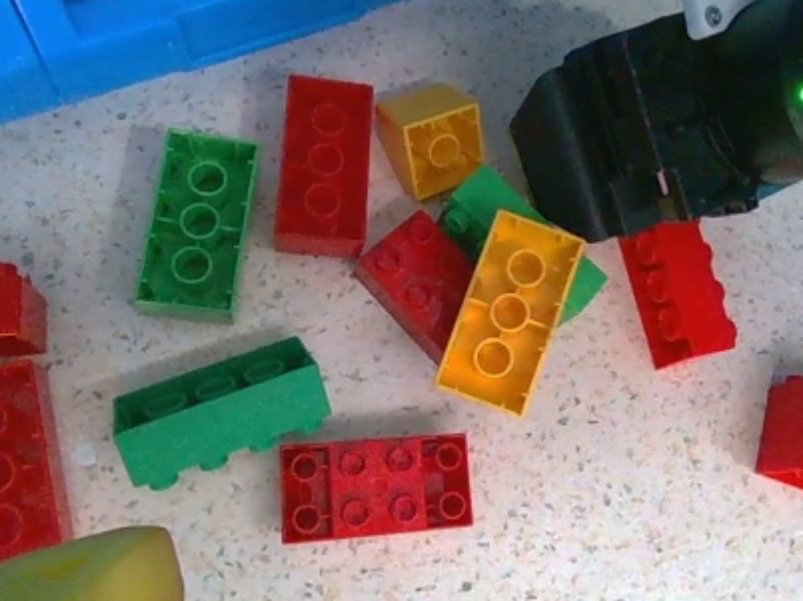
- Nudge the green lego at (184, 422) a little leftward in the picture: are the yellow brick at (526, 268) and the green lego at (184, 422) then closer together or further apart?
= further apart
- If the gripper ignored the item closer to the image's top edge, which of the yellow brick at (526, 268) or the green lego at (184, 422) would it pick?
= the green lego
- To slide the yellow brick at (526, 268) horizontally in the image until it touches the green lego at (184, 422), which way does the yellow brick at (526, 268) move, left or right?
= left
